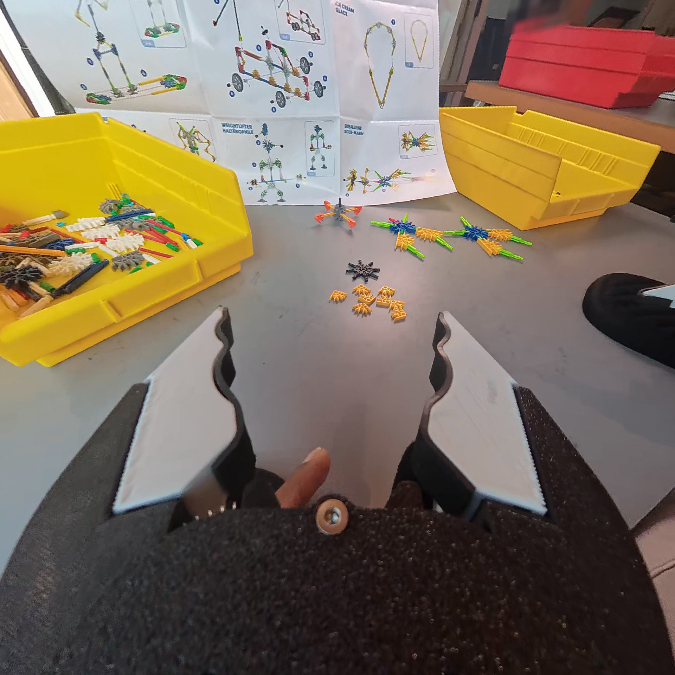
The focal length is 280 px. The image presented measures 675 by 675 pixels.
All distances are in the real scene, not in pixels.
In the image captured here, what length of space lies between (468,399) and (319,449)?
0.133 meters

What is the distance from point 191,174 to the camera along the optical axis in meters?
0.295

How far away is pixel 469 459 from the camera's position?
66 mm

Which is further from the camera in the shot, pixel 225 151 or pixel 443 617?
pixel 225 151

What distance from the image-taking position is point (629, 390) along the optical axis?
24.4 centimetres

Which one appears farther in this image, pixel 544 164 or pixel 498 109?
pixel 498 109

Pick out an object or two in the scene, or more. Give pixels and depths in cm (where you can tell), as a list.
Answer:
- yellow bin [219, 233]
- grey worktop [292, 383]: 23.1 cm
- big paper sheet [292, 146]: 44.6 cm

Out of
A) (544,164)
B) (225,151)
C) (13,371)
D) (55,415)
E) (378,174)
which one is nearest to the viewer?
(55,415)

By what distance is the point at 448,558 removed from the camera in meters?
0.047

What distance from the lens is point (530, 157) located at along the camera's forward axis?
384mm

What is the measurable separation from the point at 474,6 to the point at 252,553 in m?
5.100

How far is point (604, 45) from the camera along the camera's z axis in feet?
1.688

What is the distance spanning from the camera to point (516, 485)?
6.1cm

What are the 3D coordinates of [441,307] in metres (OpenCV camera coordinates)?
(0.112, -0.033, 0.306)

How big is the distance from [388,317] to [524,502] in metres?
0.239

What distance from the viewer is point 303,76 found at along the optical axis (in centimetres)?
40.0

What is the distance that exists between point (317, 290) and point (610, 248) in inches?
17.27

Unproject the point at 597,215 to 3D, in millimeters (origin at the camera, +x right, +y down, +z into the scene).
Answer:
(442, -207, 481)
